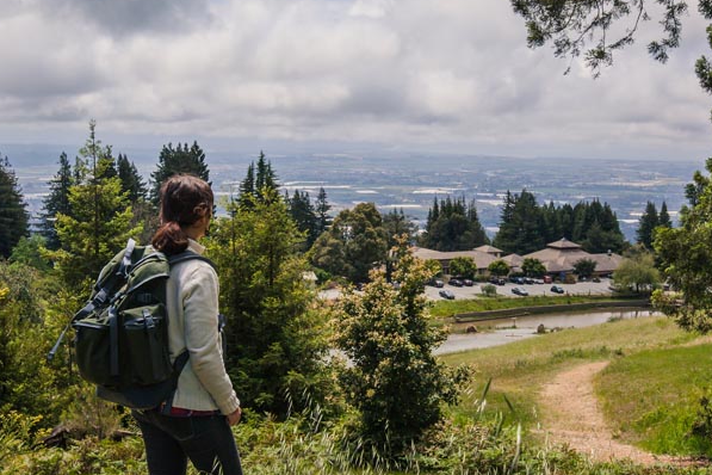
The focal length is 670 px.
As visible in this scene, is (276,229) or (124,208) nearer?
(276,229)

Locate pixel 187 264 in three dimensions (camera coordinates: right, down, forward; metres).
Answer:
(-0.84, 0.14, 3.31)

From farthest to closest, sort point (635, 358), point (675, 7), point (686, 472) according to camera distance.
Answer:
point (635, 358), point (675, 7), point (686, 472)

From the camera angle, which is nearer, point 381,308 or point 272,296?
point 381,308

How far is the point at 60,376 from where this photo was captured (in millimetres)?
15438

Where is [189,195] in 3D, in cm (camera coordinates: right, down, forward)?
(-86, -21, 343)

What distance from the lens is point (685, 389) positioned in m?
17.3

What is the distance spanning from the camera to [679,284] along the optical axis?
11811 mm

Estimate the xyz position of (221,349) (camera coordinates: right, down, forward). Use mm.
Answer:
(-676, 561, 3309)

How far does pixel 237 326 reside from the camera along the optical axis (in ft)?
45.3

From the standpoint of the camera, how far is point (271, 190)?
14512 mm

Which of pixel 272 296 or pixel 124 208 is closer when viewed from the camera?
pixel 272 296

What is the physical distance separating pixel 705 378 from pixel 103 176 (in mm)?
16710

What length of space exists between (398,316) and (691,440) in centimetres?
640

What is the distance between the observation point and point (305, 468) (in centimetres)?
299

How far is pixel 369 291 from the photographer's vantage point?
11068 mm

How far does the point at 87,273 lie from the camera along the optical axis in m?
16.8

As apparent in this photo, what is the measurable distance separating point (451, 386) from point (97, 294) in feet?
26.6

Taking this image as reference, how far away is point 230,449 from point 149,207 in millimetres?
68145

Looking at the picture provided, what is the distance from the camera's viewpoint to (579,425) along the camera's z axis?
1717 cm

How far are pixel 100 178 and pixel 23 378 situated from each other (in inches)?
268

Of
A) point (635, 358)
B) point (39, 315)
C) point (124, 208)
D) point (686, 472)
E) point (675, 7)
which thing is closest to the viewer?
point (686, 472)

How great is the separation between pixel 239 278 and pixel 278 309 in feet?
3.59
